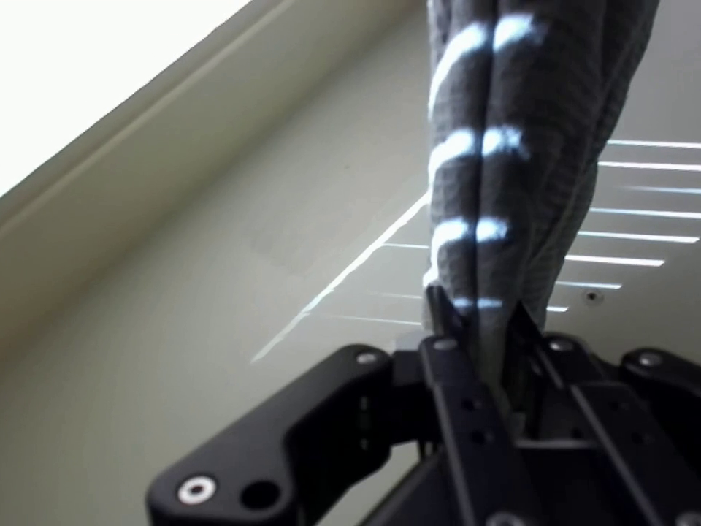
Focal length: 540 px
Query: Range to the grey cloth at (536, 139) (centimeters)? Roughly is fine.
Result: 13 centimeters.
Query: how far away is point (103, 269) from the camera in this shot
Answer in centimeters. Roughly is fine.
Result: 36 centimeters.
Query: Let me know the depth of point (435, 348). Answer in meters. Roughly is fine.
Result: 0.13 meters.
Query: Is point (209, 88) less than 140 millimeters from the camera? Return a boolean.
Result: False
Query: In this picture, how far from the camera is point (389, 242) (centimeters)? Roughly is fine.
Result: 34 centimeters.
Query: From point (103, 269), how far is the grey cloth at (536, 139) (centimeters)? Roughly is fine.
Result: 31 centimeters.
